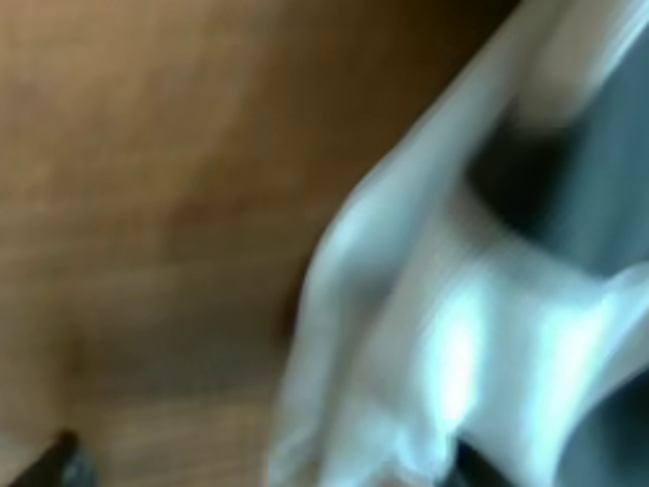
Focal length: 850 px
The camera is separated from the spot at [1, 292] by 0.077 meters.
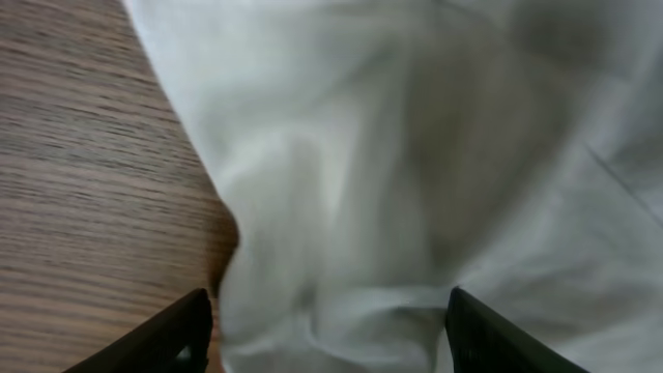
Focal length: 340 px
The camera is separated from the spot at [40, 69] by 0.067 meters.
